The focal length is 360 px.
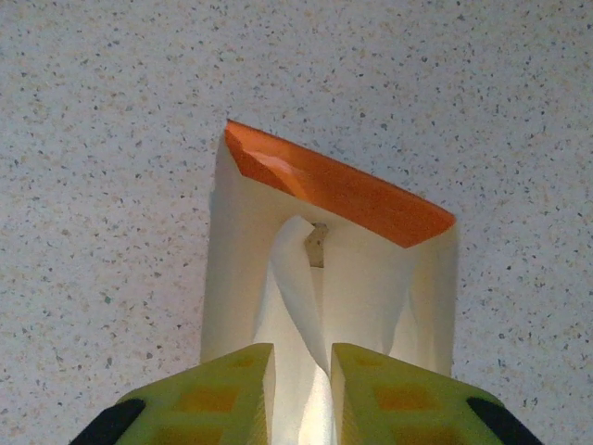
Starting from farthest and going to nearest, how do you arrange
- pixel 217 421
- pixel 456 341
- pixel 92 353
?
pixel 456 341
pixel 92 353
pixel 217 421

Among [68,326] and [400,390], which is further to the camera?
[68,326]

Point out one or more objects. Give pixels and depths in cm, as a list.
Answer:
- box (236, 269): 19.8 cm
- white coffee filter (298, 279): 19.5 cm

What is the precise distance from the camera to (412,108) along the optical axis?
0.22m

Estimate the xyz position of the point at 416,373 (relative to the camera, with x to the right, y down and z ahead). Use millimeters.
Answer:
(24, 29, 72)

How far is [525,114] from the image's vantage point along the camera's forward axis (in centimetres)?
22.7

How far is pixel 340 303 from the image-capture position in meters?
0.20

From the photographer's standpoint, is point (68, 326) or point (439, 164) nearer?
point (68, 326)

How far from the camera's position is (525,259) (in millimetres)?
216

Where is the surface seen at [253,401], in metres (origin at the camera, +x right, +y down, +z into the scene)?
(-0.008, 0.031, 0.063)

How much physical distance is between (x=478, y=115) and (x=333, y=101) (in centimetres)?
9.2

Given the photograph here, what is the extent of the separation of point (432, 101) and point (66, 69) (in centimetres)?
21.3

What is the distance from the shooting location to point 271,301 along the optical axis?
7.62 inches

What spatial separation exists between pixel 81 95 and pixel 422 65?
20.1cm

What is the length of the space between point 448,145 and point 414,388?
0.18 meters

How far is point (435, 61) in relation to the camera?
0.738 feet

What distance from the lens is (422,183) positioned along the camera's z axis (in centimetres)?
21.5

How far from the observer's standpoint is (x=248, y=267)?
199 millimetres
